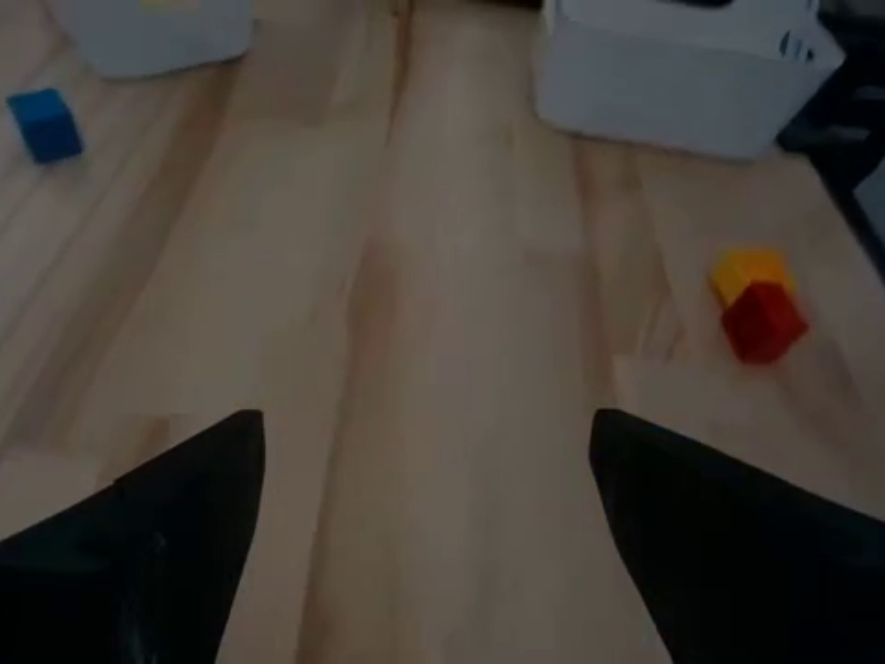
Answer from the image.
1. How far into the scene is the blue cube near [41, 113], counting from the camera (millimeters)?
348mm, roughly.
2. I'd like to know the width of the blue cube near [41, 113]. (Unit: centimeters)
3.0cm wide.
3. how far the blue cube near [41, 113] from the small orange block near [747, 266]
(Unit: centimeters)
Roughly 42.0cm in a straight line.
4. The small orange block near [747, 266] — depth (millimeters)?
341mm, roughly.
